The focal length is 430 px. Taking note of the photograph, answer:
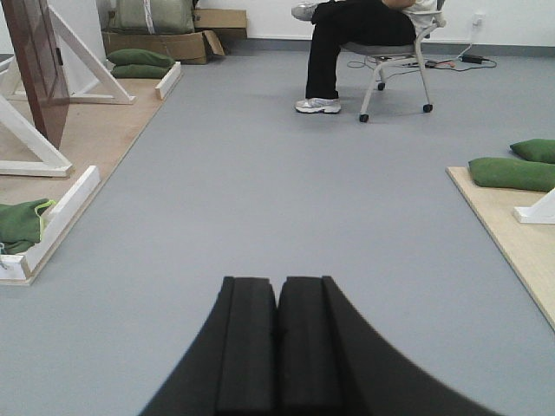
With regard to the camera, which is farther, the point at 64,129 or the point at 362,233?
the point at 64,129

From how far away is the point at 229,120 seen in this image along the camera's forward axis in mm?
2592

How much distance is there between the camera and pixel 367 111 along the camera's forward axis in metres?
2.78

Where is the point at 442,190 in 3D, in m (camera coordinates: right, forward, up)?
(0.748, 1.951, 0.023)

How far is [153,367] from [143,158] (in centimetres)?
125.1

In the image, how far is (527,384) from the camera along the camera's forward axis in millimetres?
1110

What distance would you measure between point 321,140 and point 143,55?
5.283 ft

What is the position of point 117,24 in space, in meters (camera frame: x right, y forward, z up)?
(-1.263, 3.436, 1.357)

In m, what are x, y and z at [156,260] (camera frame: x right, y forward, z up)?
(-0.414, 1.485, -0.225)

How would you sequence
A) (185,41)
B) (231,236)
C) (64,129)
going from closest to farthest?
(231,236) → (64,129) → (185,41)

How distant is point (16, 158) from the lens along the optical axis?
208.8 cm

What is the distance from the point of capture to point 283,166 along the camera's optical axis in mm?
2101

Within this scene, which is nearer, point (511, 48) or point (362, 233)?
point (362, 233)

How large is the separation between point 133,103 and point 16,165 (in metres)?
0.97

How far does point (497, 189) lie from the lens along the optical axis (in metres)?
1.92

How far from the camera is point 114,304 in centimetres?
130.7

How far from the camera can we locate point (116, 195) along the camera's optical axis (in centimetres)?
184.2

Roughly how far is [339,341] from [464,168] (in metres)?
2.20

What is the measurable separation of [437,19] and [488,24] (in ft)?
6.30

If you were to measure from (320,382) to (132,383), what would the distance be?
44.71 inches

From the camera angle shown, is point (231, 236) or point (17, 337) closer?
point (17, 337)

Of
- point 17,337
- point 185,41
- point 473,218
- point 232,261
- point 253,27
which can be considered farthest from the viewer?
point 253,27

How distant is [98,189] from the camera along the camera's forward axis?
73.62 inches
